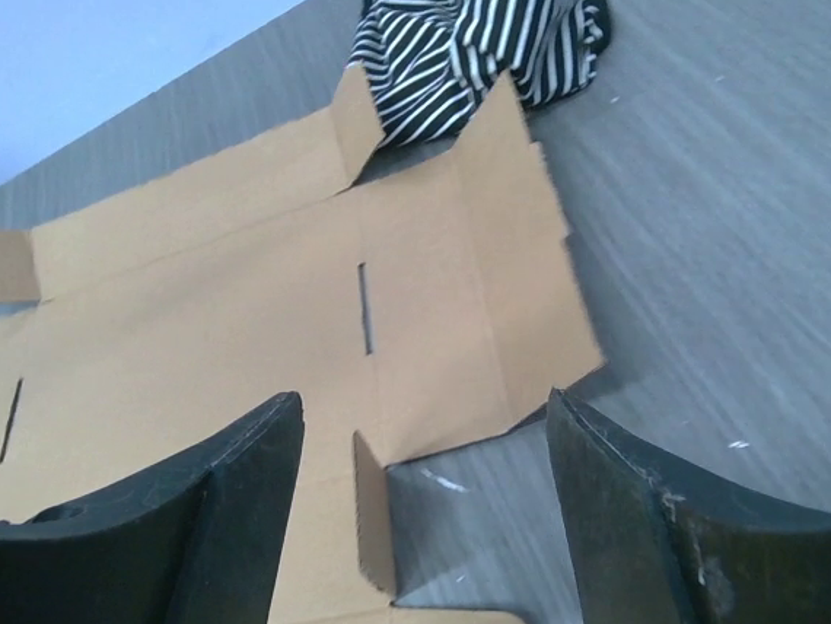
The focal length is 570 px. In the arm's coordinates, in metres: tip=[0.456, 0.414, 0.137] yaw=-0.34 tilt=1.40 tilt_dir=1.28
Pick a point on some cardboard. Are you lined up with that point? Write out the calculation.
Cardboard: pixel (411, 299)
Spot straight below the gripper: (495, 503)
Gap right in the picture ≈ -0.038 m
Gap up in the picture ≈ 0.111 m
Picture right, in the arm's axes = (cos(yaw), sin(yaw)) = (cos(-0.34), sin(-0.34)) = (0.943, -0.333)
Picture up, in the arm's axes = (-sin(yaw), cos(yaw)) = (0.333, 0.943)
Move = gap right × picture right + gap up × picture up = -0.038 × (0.943, -0.333) + 0.111 × (0.333, 0.943) = (0.001, 0.117) m
Target = tip + move = (0.456, 0.414) + (0.001, 0.117) = (0.457, 0.531) m
Distance to move = √(0.001² + 0.117²) = 0.117 m
Lined up (within 0.02 m)? 0.117 ≥ 0.02, so no
